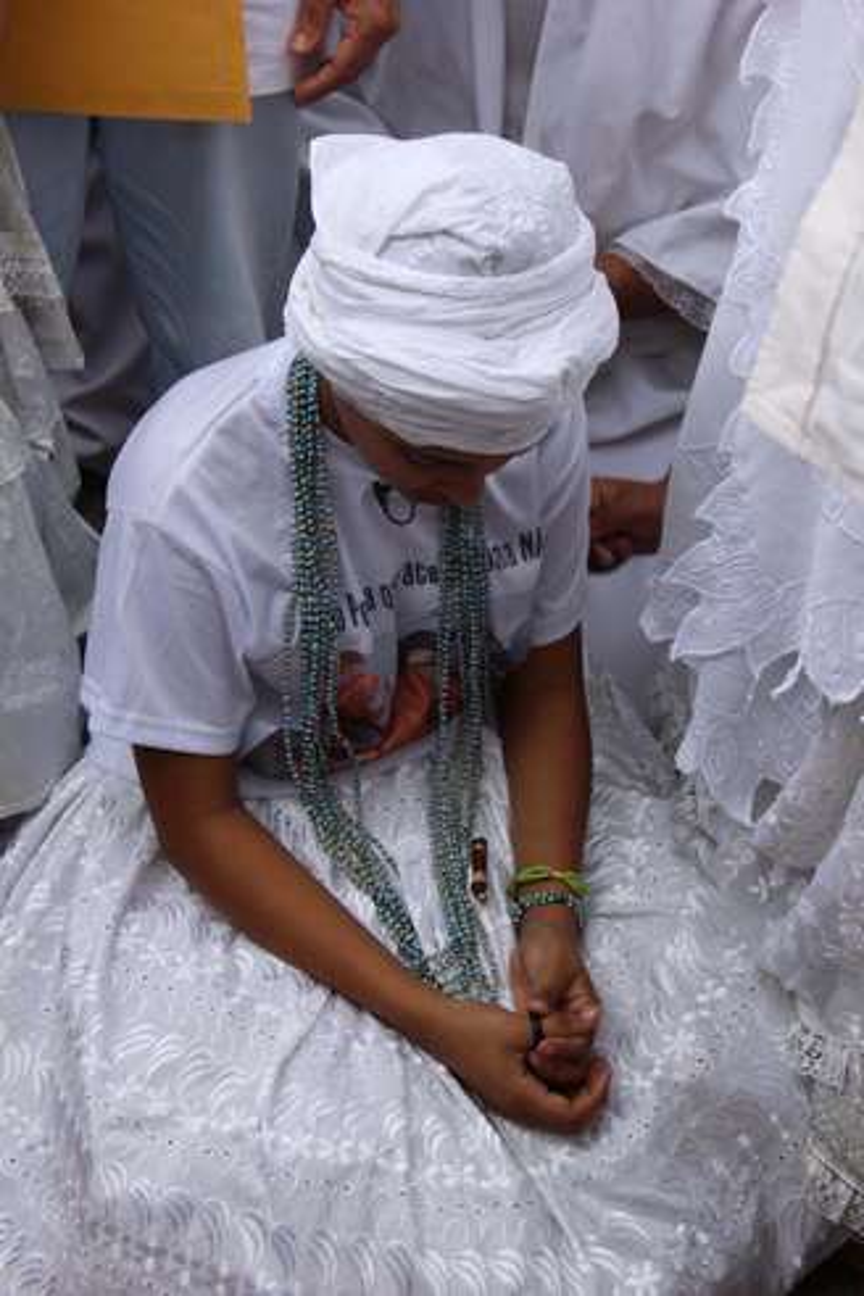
**How far is the long beaded necklace at <325, 720> from me, looking through this camera?
Options: 0.66 m | 2.39 m | 1.26 m | 4.54 m**
2.39 m

**How far is point <51, 1010> from me, looking through this camera?
Options: 7.82 m | 5.20 m | 2.30 m | 3.46 m**
2.30 m

**How far is the yellow beaded bracelet from me, looking through this camera?
Options: 4.61 m | 2.38 m | 8.95 m | 1.23 m**
2.38 m

**How far is the beaded wristband at <543, 902> from me, looking through this camera?
Options: 2.36 m | 3.64 m**
2.36 m

**How far is the white head wrap from me, looking through this camera?
Options: 3.15 m | 4.70 m | 2.11 m | 7.02 m**
2.11 m

**How far is point <699, 844> from me, looking through this camera?
Options: 1.21 m | 2.45 m | 4.95 m**
2.45 m

**Estimate depth: point <757, 767>.
Options: 2.31 m | 1.38 m | 0.83 m | 3.85 m**
2.31 m

